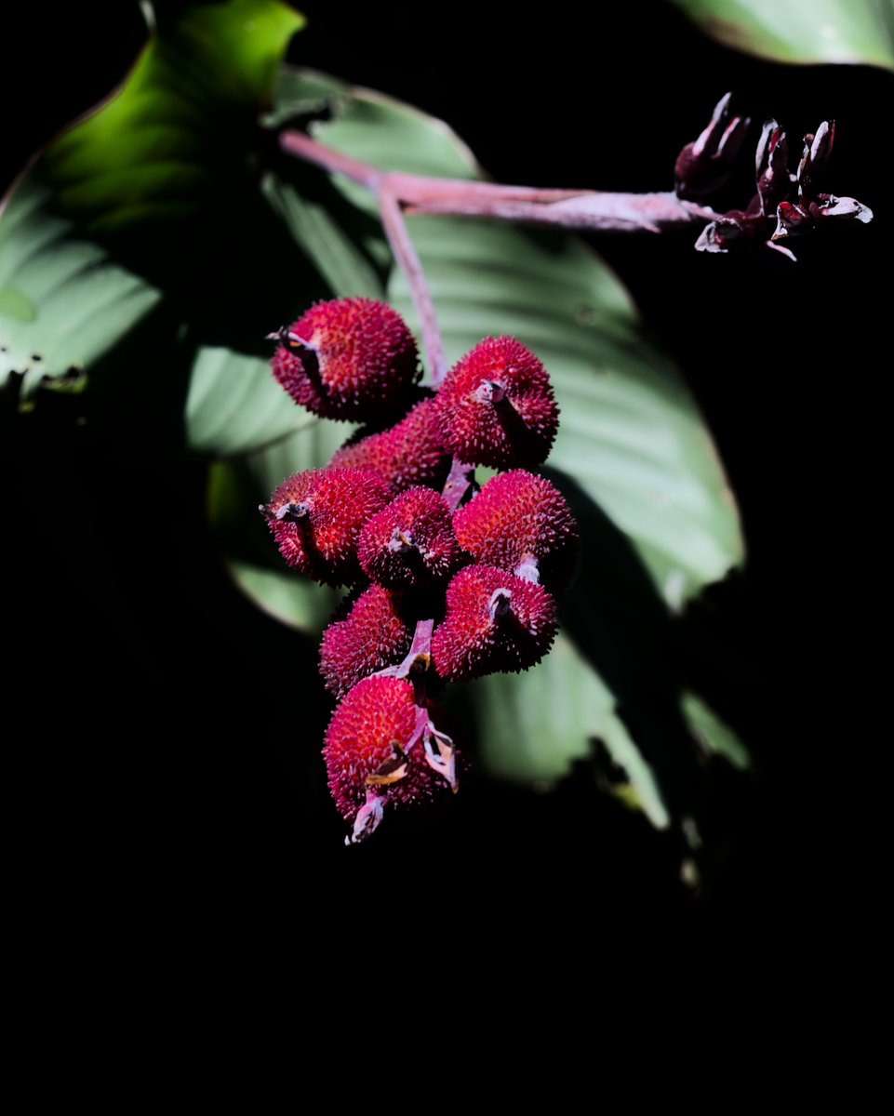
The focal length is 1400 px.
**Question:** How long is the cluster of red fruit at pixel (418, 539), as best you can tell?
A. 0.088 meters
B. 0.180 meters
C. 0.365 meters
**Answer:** A. 0.088 meters

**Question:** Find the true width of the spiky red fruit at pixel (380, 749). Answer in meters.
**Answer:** 0.022 meters

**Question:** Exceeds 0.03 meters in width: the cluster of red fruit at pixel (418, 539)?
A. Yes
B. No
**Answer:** A. Yes

